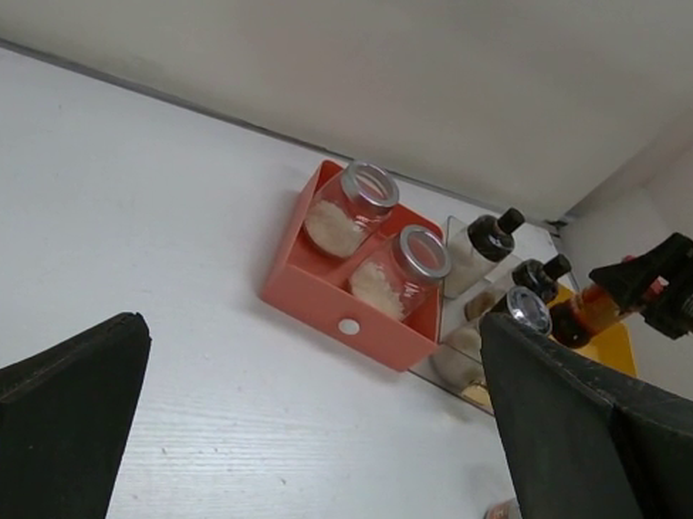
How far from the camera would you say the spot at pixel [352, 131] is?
784 mm
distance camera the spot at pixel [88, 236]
502 mm
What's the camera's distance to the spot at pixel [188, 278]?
534 mm
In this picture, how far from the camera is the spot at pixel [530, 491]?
116 mm
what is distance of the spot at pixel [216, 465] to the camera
447 mm
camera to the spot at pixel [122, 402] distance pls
130 mm
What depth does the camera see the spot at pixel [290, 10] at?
624 mm
